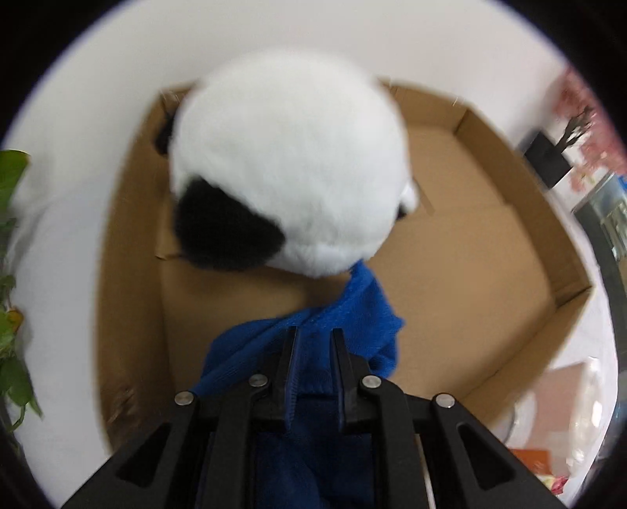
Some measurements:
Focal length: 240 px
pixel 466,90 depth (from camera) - 10in
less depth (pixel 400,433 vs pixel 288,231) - Pixel 400,433
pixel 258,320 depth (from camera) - 6in
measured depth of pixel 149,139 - 6in
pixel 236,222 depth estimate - 4in
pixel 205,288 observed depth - 6in
